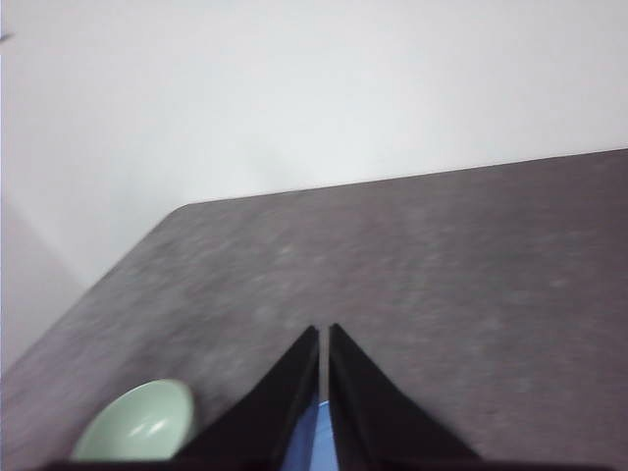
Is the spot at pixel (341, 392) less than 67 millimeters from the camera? No.
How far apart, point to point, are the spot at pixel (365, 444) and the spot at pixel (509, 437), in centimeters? 37.1 centimeters.
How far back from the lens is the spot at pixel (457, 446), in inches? 2.7 inches.
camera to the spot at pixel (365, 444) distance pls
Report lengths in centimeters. 7.2 centimeters.
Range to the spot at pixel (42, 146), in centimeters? 118.8 centimeters.
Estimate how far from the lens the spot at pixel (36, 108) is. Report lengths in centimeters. 109.5 centimeters.
